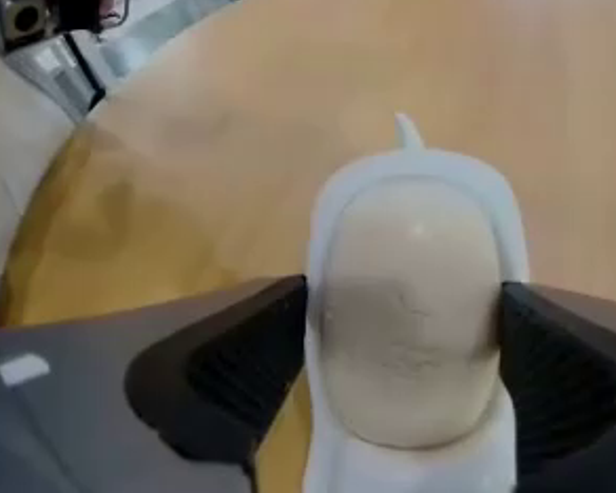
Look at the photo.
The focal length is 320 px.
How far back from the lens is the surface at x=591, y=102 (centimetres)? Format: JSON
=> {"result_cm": 14.8}
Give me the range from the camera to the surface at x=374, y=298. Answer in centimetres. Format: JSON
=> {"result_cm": 9.4}
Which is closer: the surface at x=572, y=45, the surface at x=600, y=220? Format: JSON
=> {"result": "surface at x=600, y=220"}
